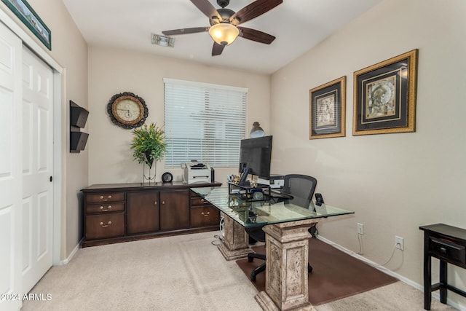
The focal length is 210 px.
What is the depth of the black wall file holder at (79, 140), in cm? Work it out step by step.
Edges: (79, 131), (79, 152)
Physical size ≈ 25.9 cm
Apparent size = 152 - 131 = 21 px
Depth = focal length · physical size / apparent size = 210 · 25.9 / 21 = 259.0 cm
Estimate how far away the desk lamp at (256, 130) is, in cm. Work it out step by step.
Edges: (257, 121), (257, 137)
Physical size ≈ 29.7 cm
Apparent size = 137 - 121 = 16 px
Depth = focal length · physical size / apparent size = 210 · 29.7 / 16 = 389.8 cm
